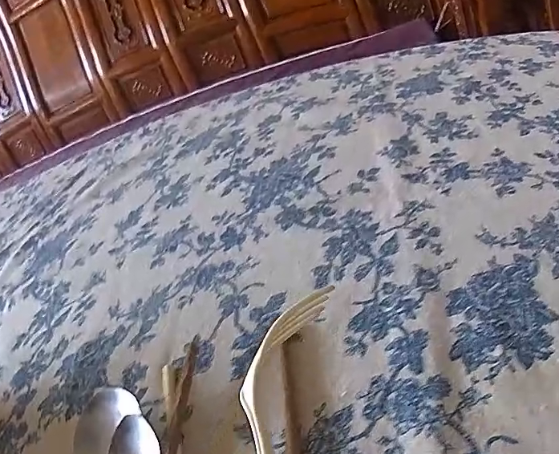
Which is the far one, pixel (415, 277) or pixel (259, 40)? Pixel (259, 40)
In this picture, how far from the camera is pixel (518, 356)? 7.0 in
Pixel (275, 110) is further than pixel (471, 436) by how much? 14.1 in
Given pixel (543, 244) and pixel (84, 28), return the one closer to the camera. Pixel (543, 244)
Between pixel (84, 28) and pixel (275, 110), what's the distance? 41.3 in
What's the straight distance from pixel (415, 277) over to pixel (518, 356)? 2.8 in
